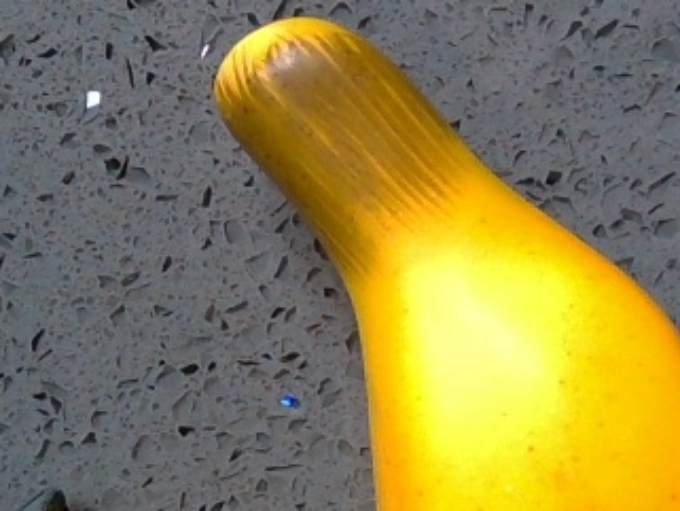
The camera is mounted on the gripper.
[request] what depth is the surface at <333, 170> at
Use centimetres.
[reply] 8.5 cm
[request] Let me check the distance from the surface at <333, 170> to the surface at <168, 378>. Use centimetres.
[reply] 3.5 cm
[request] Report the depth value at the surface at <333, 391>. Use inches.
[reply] 4.1 in
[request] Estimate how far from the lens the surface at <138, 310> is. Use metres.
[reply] 0.101 m
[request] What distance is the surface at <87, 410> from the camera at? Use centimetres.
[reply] 10.1 cm
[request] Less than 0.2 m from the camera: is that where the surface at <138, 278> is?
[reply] yes
